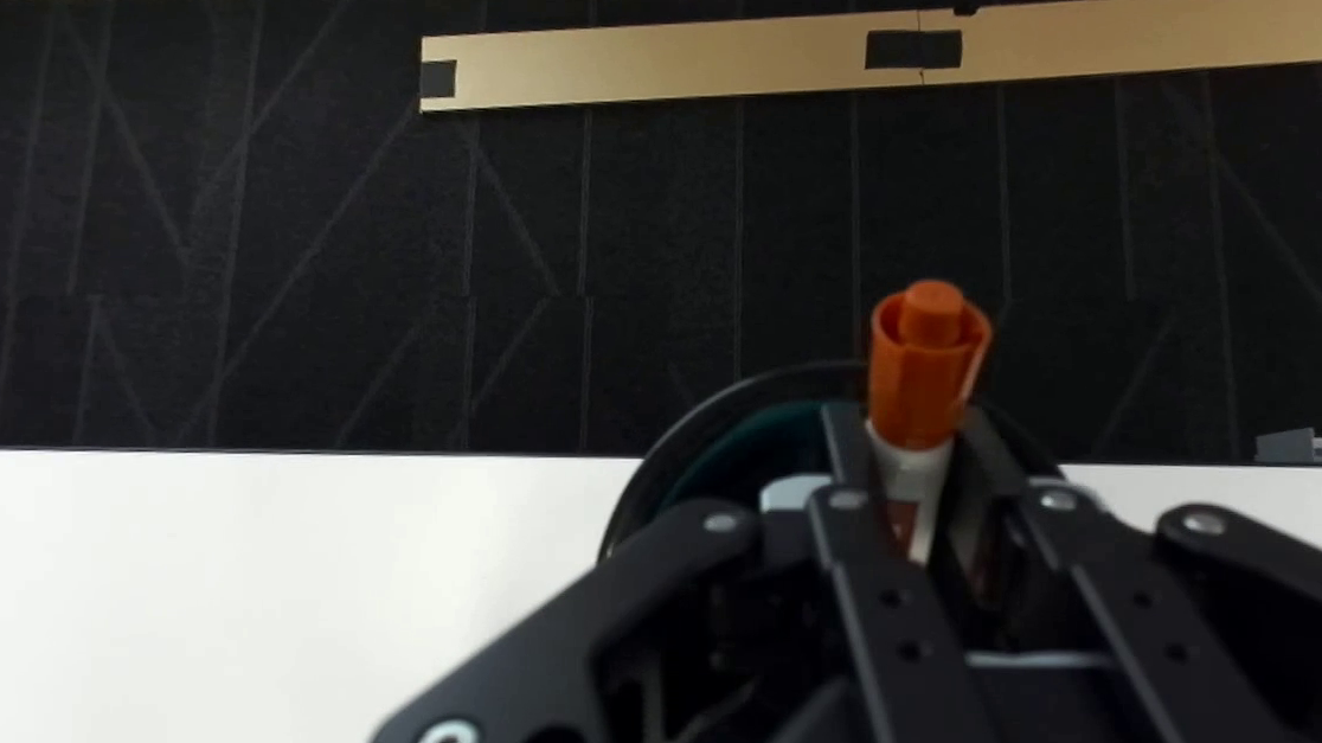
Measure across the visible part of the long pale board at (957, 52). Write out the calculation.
Actual size ≈ 9.7 cm
Opposite edges: (955, 12), (959, 83)
Size in pixels = sqrt((959 - 955)^2 + (83 - 12)^2) = 71 px
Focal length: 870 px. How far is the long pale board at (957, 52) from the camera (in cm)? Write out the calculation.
Depth = focal length * actual size / size in pixels = 870 * 9.7 / 71 = 118.9 cm
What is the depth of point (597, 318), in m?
1.071
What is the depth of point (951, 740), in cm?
7.4
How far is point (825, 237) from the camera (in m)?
1.080
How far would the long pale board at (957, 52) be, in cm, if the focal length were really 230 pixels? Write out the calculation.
Depth = focal length * actual size / size in pixels = 230 * 9.7 / 71 = 31.4 cm
